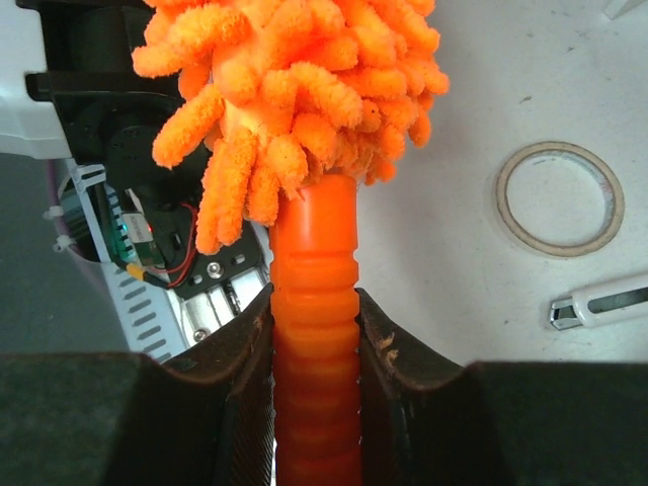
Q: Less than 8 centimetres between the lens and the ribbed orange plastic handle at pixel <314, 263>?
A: no
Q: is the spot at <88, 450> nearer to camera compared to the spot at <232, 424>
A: yes
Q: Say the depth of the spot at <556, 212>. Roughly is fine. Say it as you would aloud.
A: thirty centimetres
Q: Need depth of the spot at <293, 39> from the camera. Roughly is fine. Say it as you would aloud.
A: nine centimetres
